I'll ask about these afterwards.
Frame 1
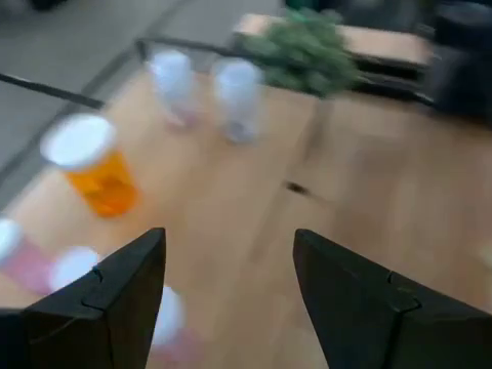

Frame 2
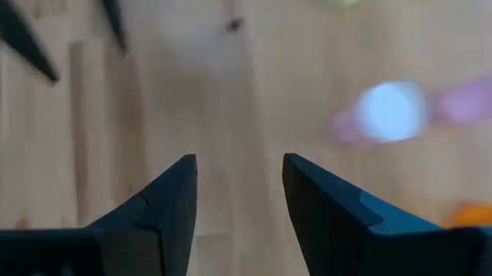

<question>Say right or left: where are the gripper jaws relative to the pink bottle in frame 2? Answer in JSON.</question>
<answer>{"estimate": "left"}</answer>
